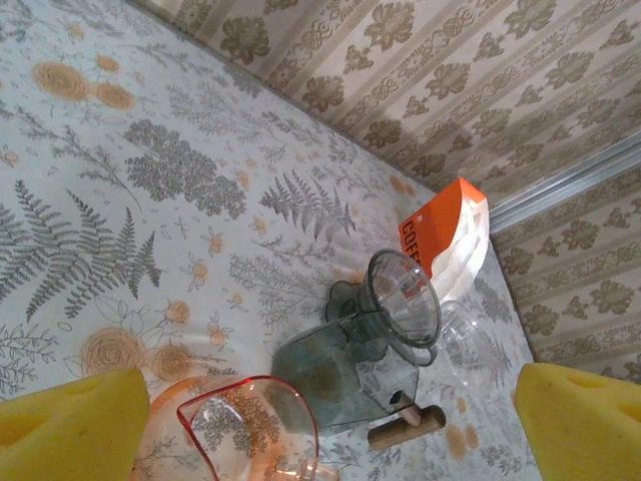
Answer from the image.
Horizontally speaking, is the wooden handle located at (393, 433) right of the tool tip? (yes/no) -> Yes
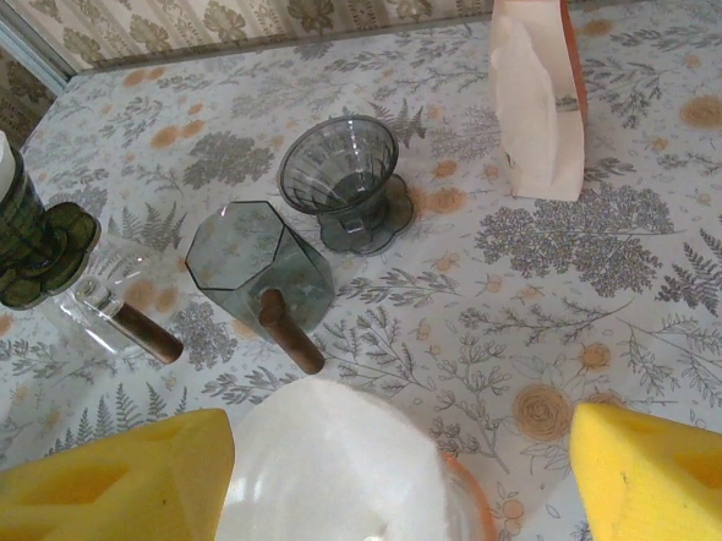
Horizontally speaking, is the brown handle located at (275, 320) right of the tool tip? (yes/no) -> No
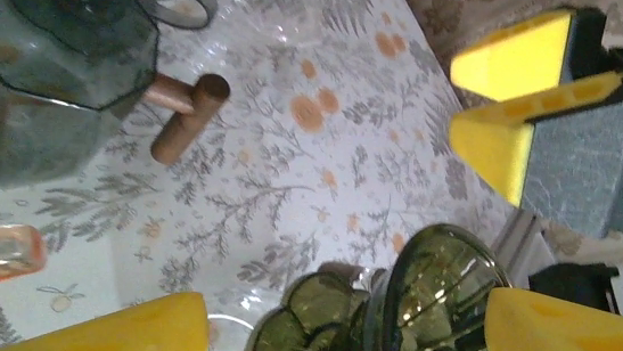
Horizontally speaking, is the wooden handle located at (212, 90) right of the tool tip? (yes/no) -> No
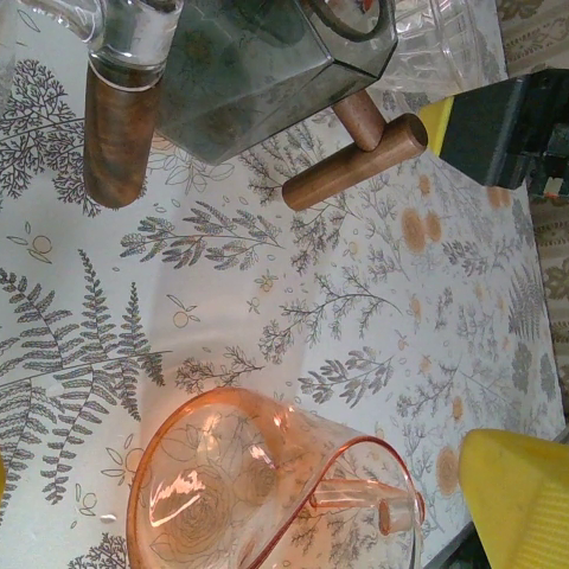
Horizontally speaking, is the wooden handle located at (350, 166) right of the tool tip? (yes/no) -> Yes
